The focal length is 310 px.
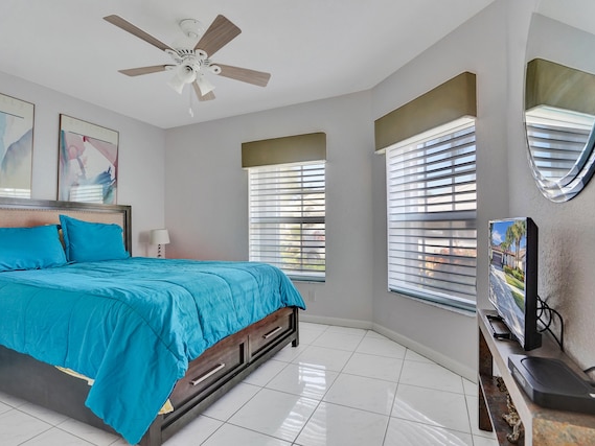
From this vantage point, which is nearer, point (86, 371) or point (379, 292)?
point (86, 371)

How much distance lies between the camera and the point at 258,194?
4.00 meters

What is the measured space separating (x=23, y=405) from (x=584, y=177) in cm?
314

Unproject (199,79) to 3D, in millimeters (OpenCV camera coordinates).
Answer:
(-746, -1088, 2368)

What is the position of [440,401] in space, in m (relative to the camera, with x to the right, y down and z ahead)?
(0.92, 1.15, 1.99)

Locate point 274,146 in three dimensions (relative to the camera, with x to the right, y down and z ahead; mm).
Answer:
(-275, -919, 3743)

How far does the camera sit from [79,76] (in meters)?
3.05

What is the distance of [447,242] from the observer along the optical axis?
8.26 ft

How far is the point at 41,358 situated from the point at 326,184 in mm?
2810

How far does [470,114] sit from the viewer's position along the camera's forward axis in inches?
87.2

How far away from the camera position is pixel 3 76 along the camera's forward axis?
294 centimetres

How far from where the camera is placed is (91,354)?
153 cm

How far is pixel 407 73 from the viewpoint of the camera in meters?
2.85

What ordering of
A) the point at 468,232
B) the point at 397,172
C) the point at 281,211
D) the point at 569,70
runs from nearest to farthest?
1. the point at 569,70
2. the point at 468,232
3. the point at 397,172
4. the point at 281,211

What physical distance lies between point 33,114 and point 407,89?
3.68 metres

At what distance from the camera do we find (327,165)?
3.56m

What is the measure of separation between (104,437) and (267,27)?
9.20 ft

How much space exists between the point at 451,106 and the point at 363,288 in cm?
198

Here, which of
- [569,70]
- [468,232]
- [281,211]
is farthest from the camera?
[281,211]

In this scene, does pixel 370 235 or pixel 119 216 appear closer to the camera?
pixel 370 235

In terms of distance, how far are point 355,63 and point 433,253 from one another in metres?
1.84

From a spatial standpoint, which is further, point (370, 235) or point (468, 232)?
point (370, 235)

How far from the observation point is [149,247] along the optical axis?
4397 mm
